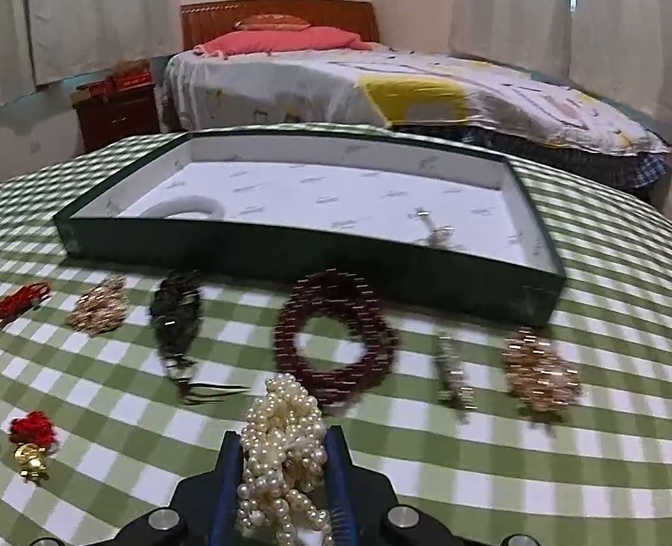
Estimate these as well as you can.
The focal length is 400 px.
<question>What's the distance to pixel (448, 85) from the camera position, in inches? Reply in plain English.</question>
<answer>The camera sees pixel (448, 85) at a depth of 25.9 inches.</answer>
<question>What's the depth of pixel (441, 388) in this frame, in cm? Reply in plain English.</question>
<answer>From the viewpoint of this photo, pixel (441, 388) is 16.6 centimetres away.</answer>
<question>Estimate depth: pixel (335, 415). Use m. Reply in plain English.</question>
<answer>Pixel (335, 415) appears at a camera distance of 0.152 metres.</answer>
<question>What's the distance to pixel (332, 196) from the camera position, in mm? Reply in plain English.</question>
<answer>Pixel (332, 196) has a depth from the camera of 329 millimetres.</answer>
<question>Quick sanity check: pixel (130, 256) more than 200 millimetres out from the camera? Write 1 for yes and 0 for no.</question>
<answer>1</answer>
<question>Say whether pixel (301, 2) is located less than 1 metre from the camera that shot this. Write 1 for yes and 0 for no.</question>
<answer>0</answer>
